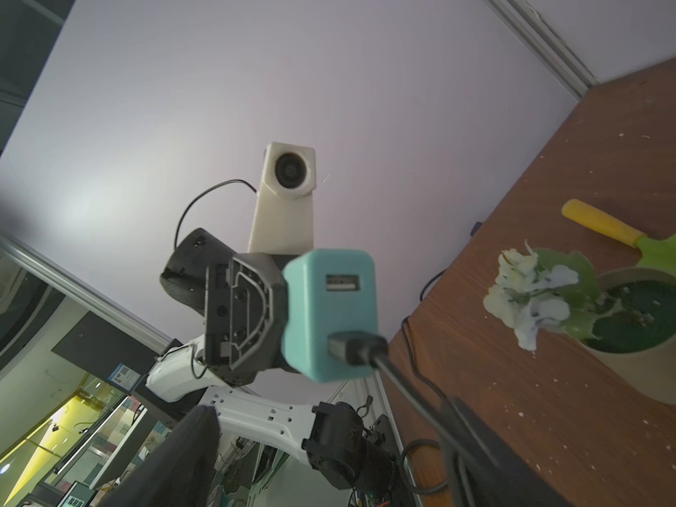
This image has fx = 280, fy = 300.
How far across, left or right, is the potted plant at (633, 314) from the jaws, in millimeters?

That's 252 millimeters to the right.

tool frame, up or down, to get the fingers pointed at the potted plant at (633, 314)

It's down in the gripper's frame.

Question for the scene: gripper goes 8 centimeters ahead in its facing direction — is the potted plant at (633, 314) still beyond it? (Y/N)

Y

